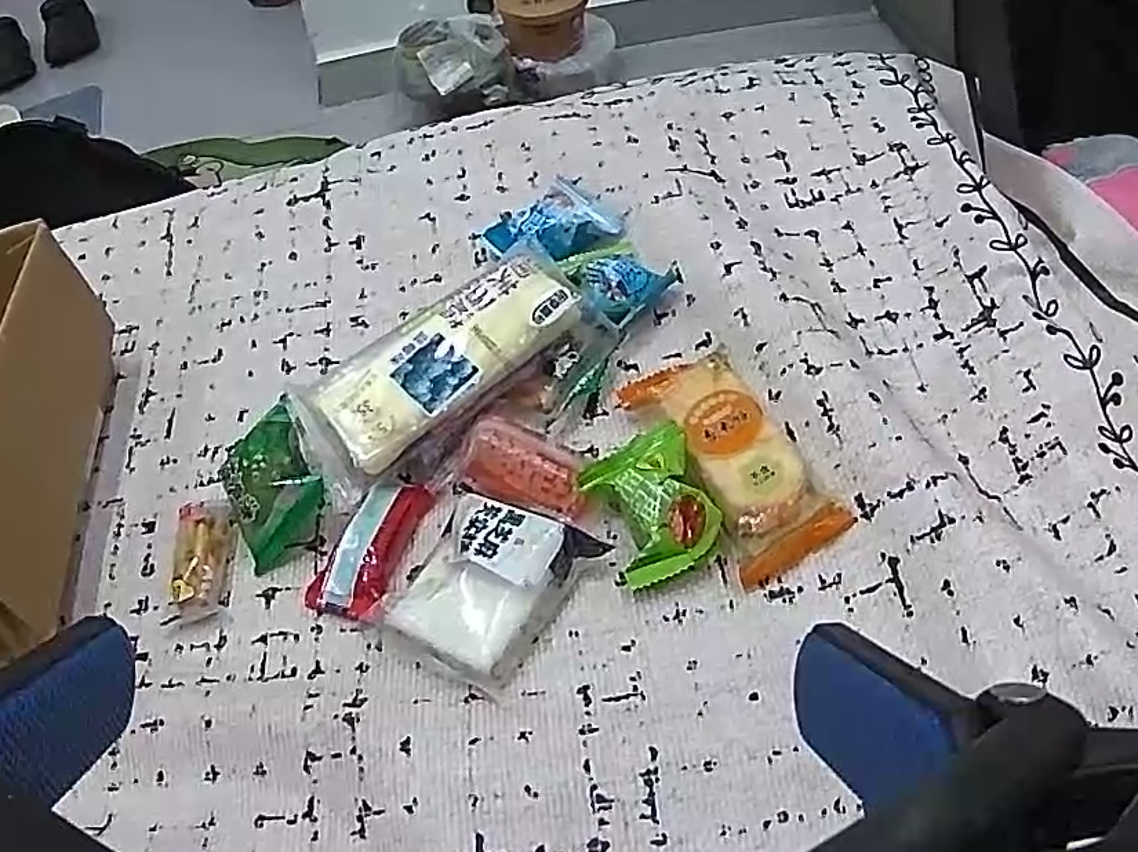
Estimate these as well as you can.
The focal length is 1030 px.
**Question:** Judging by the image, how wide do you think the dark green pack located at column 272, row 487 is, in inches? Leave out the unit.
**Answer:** 1.5

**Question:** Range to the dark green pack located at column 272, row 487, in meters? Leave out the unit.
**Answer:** 0.413

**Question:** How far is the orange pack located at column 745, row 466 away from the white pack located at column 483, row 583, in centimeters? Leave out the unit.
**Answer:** 10.8

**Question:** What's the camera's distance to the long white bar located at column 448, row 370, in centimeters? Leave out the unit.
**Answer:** 42.1

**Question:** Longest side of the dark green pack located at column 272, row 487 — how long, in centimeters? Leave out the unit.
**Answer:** 5.3

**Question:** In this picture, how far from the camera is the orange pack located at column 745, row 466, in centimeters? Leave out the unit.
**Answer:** 37.9

